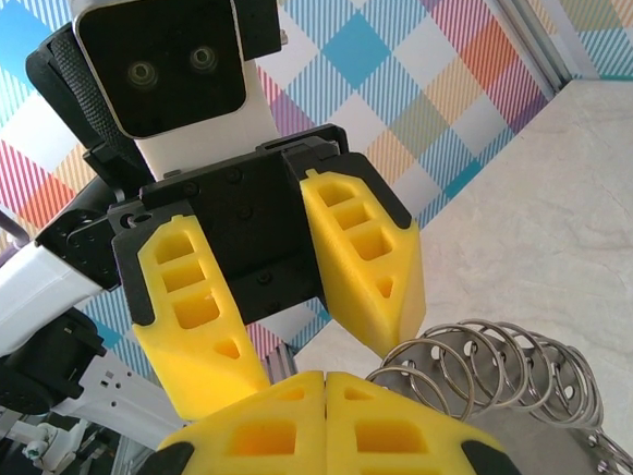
> Report the depth value at point column 246, row 281.
173 millimetres.
> Report the depth value at point column 102, row 64.
122 millimetres.
> Report the depth value at point column 436, row 439.
63 millimetres.
> Report the depth value at point column 515, row 135.
826 millimetres.
> Report the depth value at point column 278, row 340.
869 millimetres.
> Report the depth value at point column 417, row 208.
830 millimetres.
